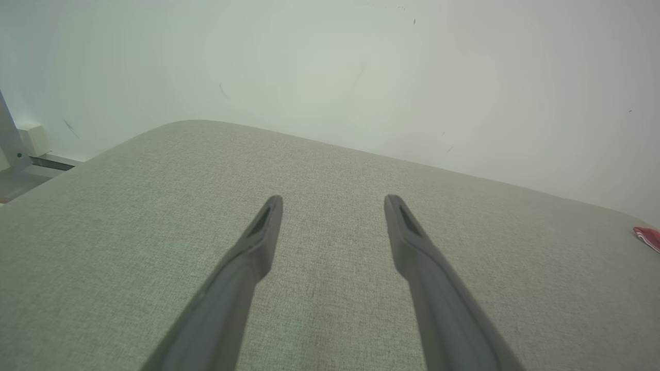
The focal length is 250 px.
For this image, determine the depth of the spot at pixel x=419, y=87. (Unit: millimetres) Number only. 575
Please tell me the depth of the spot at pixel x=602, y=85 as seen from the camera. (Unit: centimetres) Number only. 53.5
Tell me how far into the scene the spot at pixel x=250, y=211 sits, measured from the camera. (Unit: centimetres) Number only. 26.6
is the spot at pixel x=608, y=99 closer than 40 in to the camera Yes
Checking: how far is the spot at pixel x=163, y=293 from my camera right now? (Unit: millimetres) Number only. 185
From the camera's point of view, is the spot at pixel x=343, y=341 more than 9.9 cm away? Yes
